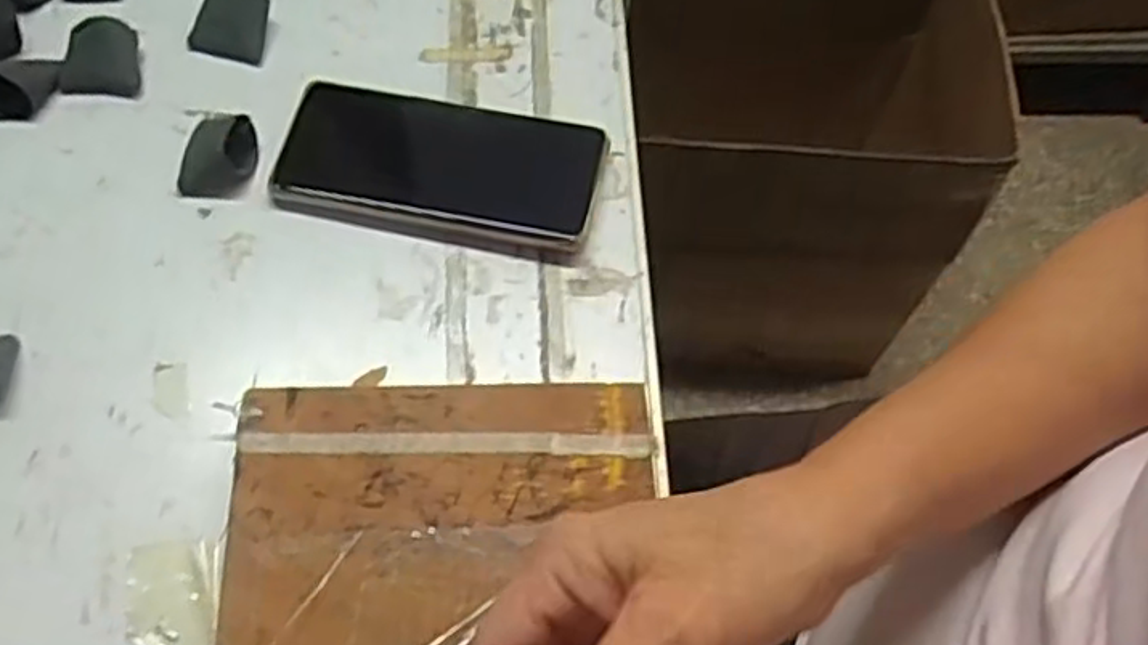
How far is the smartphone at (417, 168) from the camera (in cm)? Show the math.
Edges: (283, 142), (595, 195)
Real span parallel to the image plane ≈ 16.0 cm
Span in pixels = √((595 - 283)² + (195 - 142)²) = 316 px
Focal length ≈ 950 px
Distance = focal length × real span / span in pixels = 950 × 16.0 / 316 = 48.1 cm
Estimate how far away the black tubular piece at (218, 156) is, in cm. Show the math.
Edges: (218, 114), (218, 199)
Real span parallel to the image plane ≈ 4.3 cm
Span in pixels = 199 - 114 = 85 px
Distance = focal length × real span / span in pixels = 950 × 4.3 / 85 = 48.1 cm
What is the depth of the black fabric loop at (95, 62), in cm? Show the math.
Edges: (59, 73), (142, 73)
Real span parallel to the image plane ≈ 4.4 cm
Span in pixels = 142 - 59 = 83 px
Distance = focal length × real span / span in pixels = 950 × 4.4 / 83 = 50.4 cm
